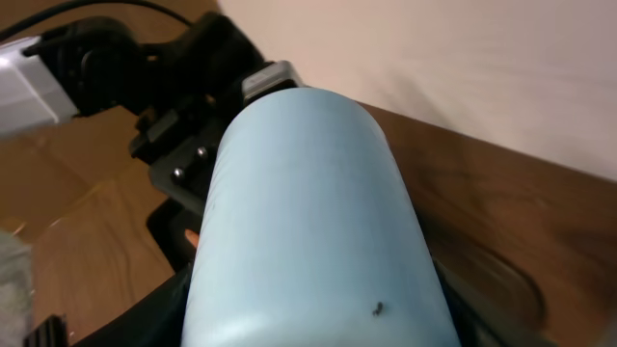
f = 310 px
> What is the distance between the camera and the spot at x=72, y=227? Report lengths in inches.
31.3 inches.
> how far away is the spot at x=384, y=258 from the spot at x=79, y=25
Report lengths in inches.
10.7 inches.
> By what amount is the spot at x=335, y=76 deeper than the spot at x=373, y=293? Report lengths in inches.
25.5 inches.
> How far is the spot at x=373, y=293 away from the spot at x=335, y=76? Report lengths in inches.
27.3 inches.
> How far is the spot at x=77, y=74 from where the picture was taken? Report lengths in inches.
8.7 inches.
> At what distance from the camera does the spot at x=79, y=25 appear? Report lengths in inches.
8.9 inches.
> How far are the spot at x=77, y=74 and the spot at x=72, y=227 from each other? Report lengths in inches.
29.5 inches.
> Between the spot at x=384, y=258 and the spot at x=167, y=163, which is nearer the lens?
The spot at x=384, y=258.
